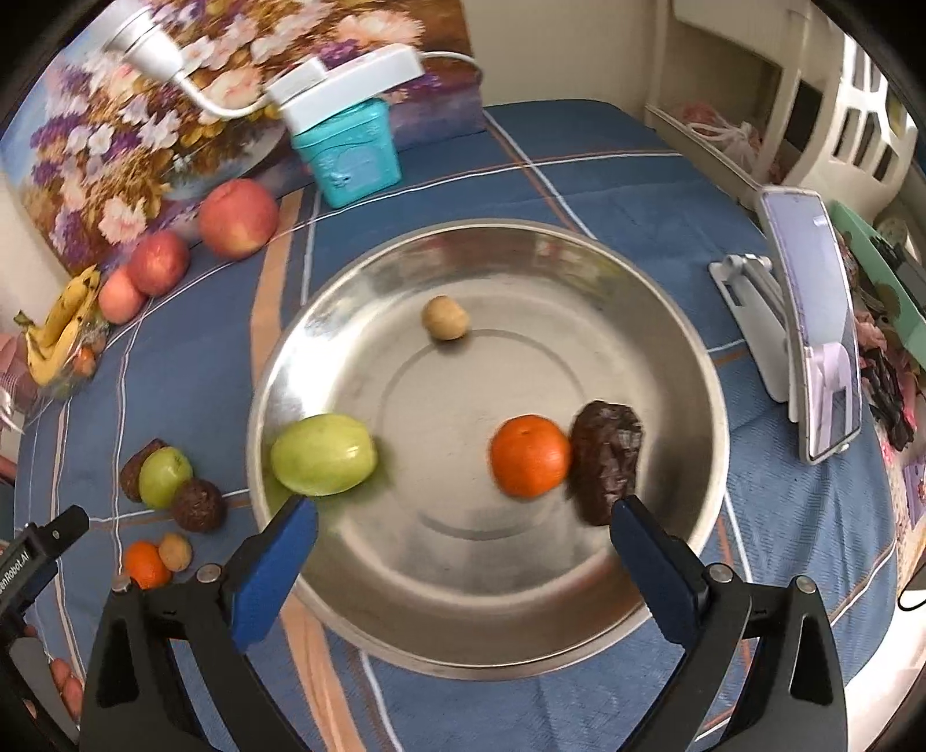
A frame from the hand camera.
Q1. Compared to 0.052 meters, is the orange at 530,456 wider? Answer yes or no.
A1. No.

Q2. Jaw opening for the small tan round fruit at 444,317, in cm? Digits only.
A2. 2.7

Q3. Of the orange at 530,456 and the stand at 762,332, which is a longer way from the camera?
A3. stand

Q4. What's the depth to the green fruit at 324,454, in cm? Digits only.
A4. 14.4

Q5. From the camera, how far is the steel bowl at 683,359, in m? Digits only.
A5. 0.146

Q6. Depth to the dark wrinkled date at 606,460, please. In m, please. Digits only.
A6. 0.132

